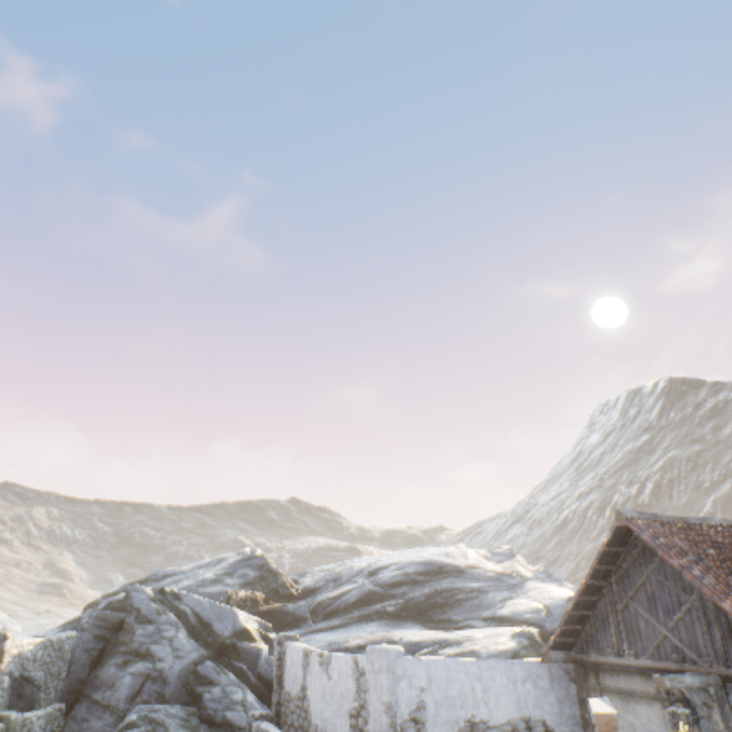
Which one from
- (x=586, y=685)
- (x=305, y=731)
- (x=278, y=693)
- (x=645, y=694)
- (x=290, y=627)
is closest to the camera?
(x=645, y=694)

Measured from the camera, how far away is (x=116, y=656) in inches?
802

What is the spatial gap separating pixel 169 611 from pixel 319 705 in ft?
27.8

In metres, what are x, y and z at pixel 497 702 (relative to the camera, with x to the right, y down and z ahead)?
(2.95, 7.84, 14.61)

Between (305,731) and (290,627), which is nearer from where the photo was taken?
(305,731)

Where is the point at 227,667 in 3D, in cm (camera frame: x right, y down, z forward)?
(-495, 1035, 2048)

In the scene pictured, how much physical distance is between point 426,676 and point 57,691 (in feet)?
50.8

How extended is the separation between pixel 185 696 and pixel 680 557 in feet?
50.4

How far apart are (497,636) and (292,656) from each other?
7000mm

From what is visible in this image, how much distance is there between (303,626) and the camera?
27361 millimetres

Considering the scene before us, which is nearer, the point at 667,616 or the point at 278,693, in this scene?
the point at 667,616

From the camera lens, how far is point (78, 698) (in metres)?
20.5

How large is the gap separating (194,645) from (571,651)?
1239 centimetres

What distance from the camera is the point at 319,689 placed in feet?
53.4

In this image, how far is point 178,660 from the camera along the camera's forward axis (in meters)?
19.5

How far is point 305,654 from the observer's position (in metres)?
17.4

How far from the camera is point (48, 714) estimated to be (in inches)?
744

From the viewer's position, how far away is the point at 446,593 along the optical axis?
28.8 meters

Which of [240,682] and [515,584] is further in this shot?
[515,584]

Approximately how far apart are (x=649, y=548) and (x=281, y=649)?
37.3ft

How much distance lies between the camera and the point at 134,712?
18.0 m

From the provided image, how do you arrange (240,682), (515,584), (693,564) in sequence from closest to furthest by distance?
1. (693,564)
2. (240,682)
3. (515,584)

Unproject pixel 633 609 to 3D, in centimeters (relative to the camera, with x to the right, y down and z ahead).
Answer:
(575, 530, 1382)
